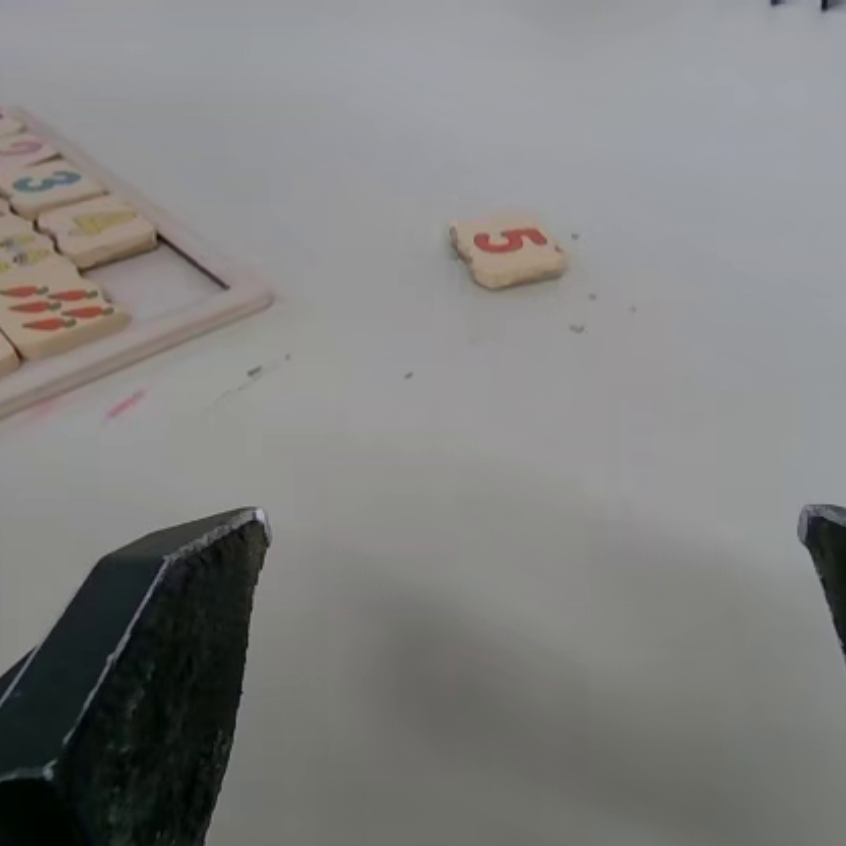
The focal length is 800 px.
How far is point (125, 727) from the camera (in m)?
0.063
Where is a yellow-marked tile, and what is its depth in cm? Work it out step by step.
Location: (509, 249)
Edges: (461, 258), (556, 243)
Size in the image = √((556 - 461)² + (258 - 243)²) = 96 px
Physical size ≈ 2.8 cm
Distance from the camera = focal length · physical size / size in the image = 800 · 2.8 / 96 = 23.3 cm
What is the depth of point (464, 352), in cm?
20.4
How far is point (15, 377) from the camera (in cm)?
19.4
